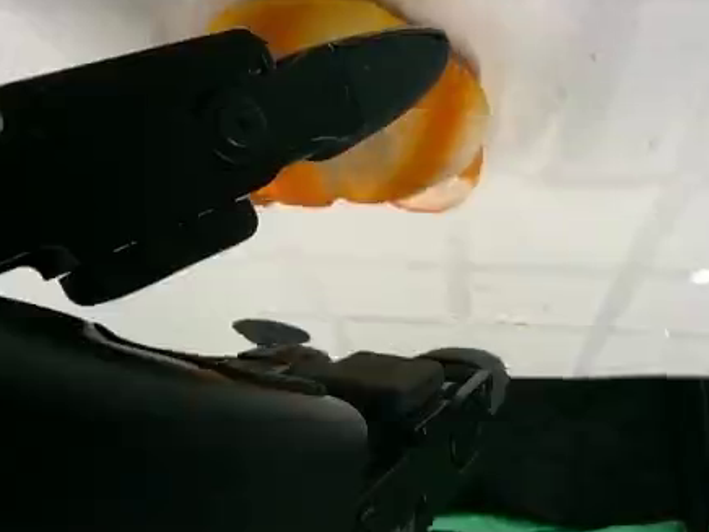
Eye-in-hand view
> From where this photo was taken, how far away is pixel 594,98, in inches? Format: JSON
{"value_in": 8.0}
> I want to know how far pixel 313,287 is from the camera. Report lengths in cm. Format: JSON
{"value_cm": 37.4}
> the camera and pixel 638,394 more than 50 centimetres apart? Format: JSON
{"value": true}
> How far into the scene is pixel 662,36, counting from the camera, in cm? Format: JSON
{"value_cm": 17.6}
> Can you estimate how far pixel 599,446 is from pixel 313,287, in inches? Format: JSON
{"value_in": 18.3}
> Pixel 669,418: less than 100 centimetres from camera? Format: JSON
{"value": true}
